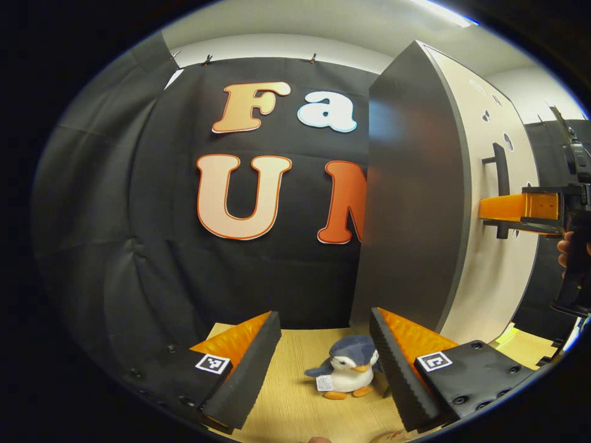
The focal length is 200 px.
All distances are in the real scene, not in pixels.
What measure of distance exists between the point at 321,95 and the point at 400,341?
846mm

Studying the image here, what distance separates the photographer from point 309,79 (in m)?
0.626

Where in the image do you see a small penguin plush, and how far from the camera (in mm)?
(345, 369), 258 mm

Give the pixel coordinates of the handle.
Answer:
(501, 184)

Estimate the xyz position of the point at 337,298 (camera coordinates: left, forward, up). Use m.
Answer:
(-0.131, 0.594, -0.288)

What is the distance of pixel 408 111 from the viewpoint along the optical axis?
0.909 feet

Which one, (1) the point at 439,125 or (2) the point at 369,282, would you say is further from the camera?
(2) the point at 369,282

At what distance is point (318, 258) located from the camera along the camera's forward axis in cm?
58.9

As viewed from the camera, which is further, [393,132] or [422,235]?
[393,132]

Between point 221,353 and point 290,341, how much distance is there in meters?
0.570

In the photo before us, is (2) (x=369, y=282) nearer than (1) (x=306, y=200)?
Yes

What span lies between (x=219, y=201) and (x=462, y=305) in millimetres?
647

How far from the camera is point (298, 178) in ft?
1.919

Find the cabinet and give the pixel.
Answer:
(415, 203)

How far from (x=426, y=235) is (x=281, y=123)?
59.1cm

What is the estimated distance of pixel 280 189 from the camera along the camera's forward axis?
23.00 inches

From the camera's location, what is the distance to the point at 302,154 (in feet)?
1.936

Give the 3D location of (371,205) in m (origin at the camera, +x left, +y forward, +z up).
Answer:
(-0.183, 0.448, 0.046)

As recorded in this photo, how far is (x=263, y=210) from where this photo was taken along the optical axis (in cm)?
58.1

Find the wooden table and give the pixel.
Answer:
(292, 405)

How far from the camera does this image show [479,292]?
0.172 m
